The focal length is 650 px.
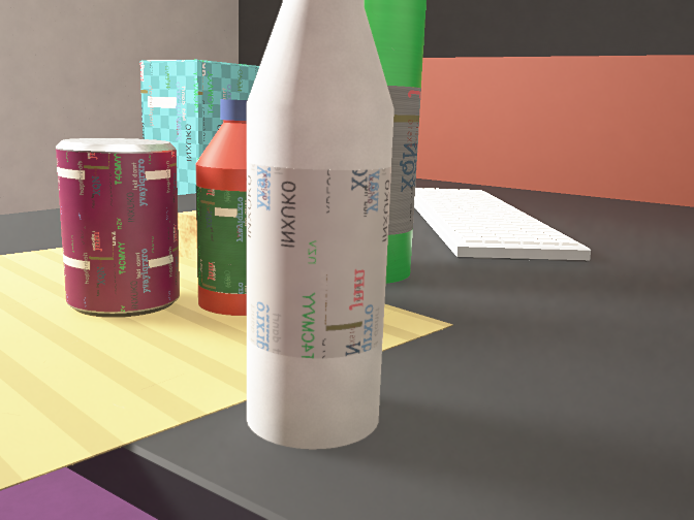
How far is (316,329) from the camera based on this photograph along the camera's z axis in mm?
258

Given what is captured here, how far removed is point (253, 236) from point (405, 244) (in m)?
0.28

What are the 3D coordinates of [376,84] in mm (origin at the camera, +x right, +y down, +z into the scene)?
(11, -68, 250)

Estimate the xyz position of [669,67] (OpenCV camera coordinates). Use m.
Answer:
(0.520, -0.310, 1.046)

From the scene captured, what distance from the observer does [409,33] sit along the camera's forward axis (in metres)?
0.49

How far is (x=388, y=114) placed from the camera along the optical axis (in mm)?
256

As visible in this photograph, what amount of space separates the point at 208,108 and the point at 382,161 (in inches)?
58.45

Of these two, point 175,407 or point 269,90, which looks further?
point 175,407

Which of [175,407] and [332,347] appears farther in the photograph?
[175,407]

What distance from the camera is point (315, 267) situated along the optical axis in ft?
0.83

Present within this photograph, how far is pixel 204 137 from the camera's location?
1661 mm

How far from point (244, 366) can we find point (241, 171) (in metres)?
0.13

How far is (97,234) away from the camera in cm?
40.5

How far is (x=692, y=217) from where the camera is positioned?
3.111 ft

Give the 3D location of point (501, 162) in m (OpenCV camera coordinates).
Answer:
(0.293, -0.185, 1.235)

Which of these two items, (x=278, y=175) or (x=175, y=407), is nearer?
(x=278, y=175)

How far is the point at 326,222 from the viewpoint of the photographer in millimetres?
248

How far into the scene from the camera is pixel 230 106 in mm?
420

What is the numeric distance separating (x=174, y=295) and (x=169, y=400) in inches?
5.77

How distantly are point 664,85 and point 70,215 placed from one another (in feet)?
3.21

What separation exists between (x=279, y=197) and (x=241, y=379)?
123mm
